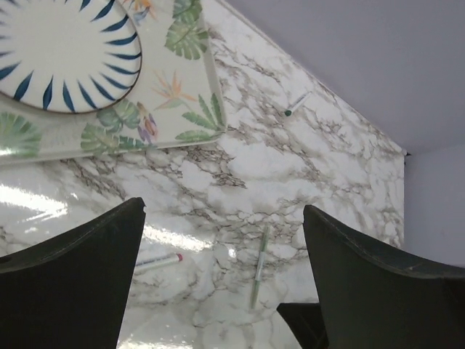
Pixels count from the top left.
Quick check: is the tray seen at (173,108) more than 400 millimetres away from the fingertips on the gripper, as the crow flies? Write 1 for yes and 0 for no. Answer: 0
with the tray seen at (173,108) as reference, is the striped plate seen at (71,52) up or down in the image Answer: Up.
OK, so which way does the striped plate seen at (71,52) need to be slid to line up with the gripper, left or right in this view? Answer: Right.
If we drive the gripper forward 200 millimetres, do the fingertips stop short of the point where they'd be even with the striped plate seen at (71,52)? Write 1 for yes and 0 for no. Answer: 1
